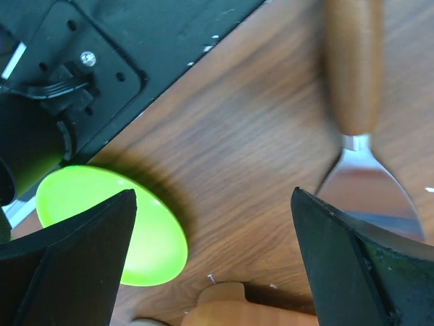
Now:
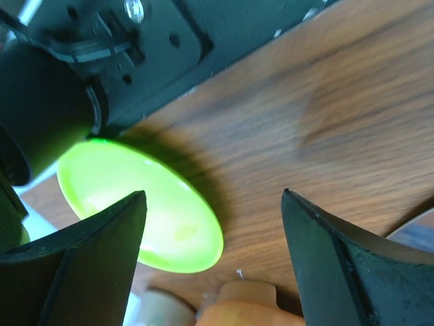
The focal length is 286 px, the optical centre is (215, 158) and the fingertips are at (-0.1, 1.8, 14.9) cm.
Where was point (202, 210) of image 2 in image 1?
[165, 217]
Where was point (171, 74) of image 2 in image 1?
[121, 102]
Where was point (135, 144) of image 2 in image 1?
[103, 166]
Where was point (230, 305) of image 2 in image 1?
[203, 307]
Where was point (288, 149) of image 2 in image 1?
[221, 148]
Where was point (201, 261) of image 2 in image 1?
[172, 268]
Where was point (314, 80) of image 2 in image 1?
[225, 92]
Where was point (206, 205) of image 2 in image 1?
[169, 212]
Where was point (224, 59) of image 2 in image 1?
[158, 86]
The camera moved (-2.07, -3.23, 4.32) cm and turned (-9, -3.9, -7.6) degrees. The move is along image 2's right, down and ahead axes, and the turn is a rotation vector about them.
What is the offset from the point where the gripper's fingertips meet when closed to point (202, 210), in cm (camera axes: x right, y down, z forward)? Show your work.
In image 1: (165, 217)
Lens distortion: small
Without the rotation = (165, 217) rotated by (9, 3.9, 7.6) degrees = (181, 165)
Shift in y = 165 - 210 = -45 px
Pixels from centre = 165 - 158 = 7 px
Depth = (focal length × move down - pixels from centre × move ahead) / shift = (286 × (-3.23) - 7 × 4.32) / (-45) = (-923.78 - 30.24) / (-45) = -954.02 / (-45) = 21.2 cm
Right of the camera = (x - centre x) × depth / focal length = (202 - 215) × 21.2 / 286 = -1.0 cm
Down from the camera = (y - centre y) × depth / focal length = (210 - 158) × 21.2 / 286 = 3.9 cm
From the fingertips = (right, down, depth) - fingertips = (-1.0, 3.9, 21.2) - (-0.1, 1.8, 14.9) = (-0.9, 2.1, 6.3) cm
Is that point where the fingertips would close? no
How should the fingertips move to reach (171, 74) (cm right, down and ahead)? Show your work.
In image 1: (121, 102)
Lens distortion: small
Without the rotation = (121, 102) rotated by (9, 3.9, 7.6) degrees = (150, 44)
Shift in y = 44 - 74 = -30 px
Pixels from centre = 44 - 158 = -114 px
Depth = (focal length × move down - pixels from centre × move ahead) / shift = (286 × (-3.23) - (-114) × 4.32) / (-30) = (-923.78 - (-492.48)) / (-30) = -431.3 / (-30) = 14.4 cm
Right of the camera = (x - centre x) × depth / focal length = (171 - 215) × 14.4 / 286 = -2.2 cm
Down from the camera = (y - centre y) × depth / focal length = (74 - 158) × 14.4 / 286 = -4.2 cm
From the fingertips = (right, down, depth) - fingertips = (-2.2, -4.2, 14.4) - (-0.1, 1.8, 14.9) = (-2.1, -6.0, -0.5) cm
Is that point where the fingertips would close? no
